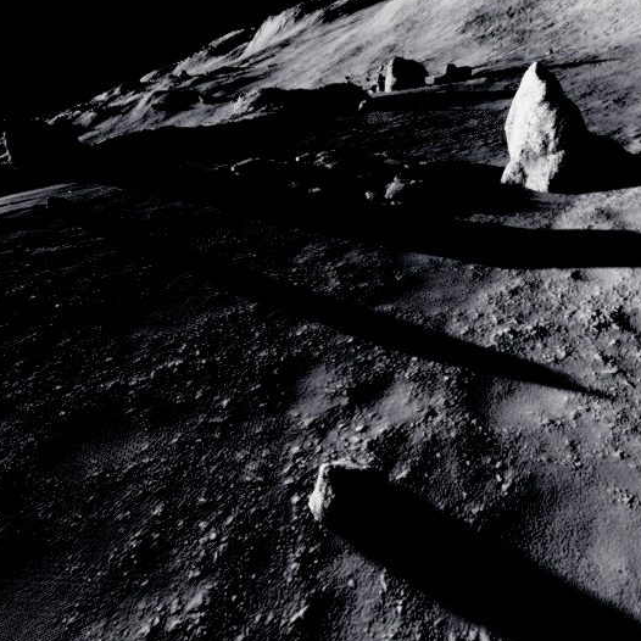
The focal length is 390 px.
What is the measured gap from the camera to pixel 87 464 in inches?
144

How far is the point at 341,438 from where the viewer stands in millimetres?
3784

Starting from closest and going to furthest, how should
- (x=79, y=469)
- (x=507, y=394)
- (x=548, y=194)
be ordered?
(x=79, y=469)
(x=507, y=394)
(x=548, y=194)

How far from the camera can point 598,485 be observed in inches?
119

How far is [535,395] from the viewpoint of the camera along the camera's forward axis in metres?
3.95

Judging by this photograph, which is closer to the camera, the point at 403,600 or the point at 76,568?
the point at 403,600

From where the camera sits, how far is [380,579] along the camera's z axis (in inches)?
103

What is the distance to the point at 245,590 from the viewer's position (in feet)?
8.74

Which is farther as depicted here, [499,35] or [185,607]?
[499,35]

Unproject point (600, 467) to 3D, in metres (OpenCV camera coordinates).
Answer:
(2.33, 1.23, 3.15)

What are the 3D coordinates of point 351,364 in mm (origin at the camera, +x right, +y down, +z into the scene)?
(386, 567, 4785)

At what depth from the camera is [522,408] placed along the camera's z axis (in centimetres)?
381

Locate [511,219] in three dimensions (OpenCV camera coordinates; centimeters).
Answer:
(415, -215, 859)

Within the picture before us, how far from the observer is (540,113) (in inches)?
378

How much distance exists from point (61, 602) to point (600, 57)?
1577 inches

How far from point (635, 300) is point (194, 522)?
5.87 metres

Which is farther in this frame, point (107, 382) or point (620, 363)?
point (107, 382)

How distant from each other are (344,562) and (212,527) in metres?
1.11

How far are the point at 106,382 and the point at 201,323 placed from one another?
60.0 inches

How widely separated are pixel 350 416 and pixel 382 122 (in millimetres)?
20672

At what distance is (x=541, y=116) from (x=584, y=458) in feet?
30.3

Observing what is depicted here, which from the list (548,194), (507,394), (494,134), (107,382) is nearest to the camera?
(507,394)

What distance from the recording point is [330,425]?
156 inches
